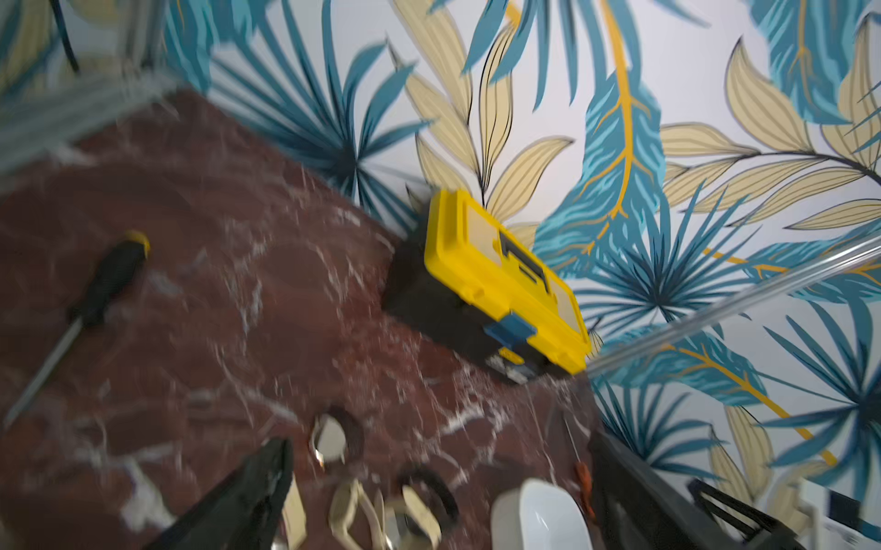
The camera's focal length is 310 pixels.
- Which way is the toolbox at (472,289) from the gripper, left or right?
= right
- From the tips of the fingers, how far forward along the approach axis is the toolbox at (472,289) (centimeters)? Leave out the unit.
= 31.2
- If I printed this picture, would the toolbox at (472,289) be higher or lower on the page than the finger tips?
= higher
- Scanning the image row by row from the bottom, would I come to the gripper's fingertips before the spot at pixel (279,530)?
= no
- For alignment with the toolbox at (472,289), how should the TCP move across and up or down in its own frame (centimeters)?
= right by 4.6 and down by 12.4
